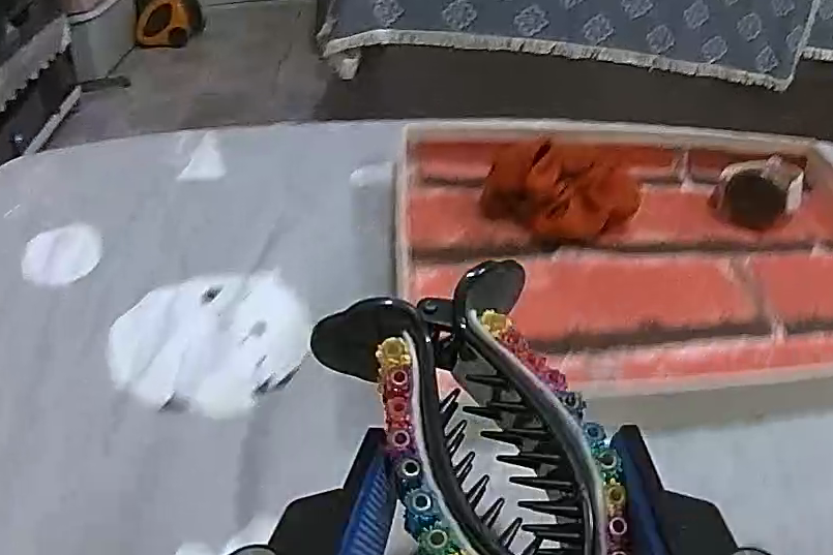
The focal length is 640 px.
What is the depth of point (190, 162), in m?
0.43
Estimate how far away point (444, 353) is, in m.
0.12
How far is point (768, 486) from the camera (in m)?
0.27
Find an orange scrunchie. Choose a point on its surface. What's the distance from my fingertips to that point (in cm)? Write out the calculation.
Where the fingertips would meet: pixel (498, 455), depth ≈ 13.1 cm
Orange scrunchie: pixel (565, 191), depth ≈ 38.9 cm
Forward = object depth - fingertip depth = 38.9 - 13.1 = 25.8 cm
Right of the fingertips ≈ 4.1 cm
Down from the fingertips ≈ -9.4 cm
Distance = √(forward² + right² + down²) = √(25.8² + 4.1² + (-9.4)²) = 27.8 cm
